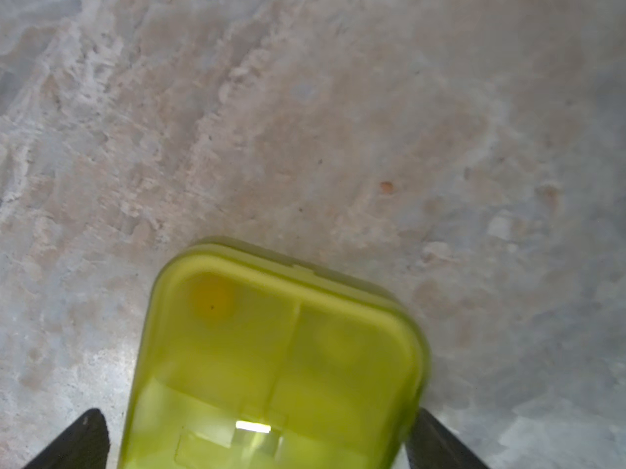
need distance the surface at (294, 232) to the surface at (594, 293)
Answer in mm. No need to be exact. -> The distance is about 82mm.
What depth would a depth sensor at the camera report for the surface at (390, 39)? Answer in mm. No need to be exact. -> Maybe 89mm.
Does the surface at (387, 76) sit beyond the 40mm mark from the camera? Yes or no? -> Yes.
Tell me how far it is between the surface at (353, 143) and the surface at (390, 39). Answer in mm. No need to be exact. -> That's roughly 25mm.
So how far away from us is the surface at (353, 143) in this picture? Answer in mm. No need to be exact. -> 94mm from the camera.
How much is the distance from the surface at (398, 200) to the surface at (387, 76)? Answer in mm. No need to be exact. -> 30mm
Please report the distance between the lens and the surface at (398, 200). Answer in mm. No need to be exact. -> Maybe 98mm.
please estimate depth for the surface at (294, 232)
Answer in mm. No need to be exact. -> Estimated at 98mm.
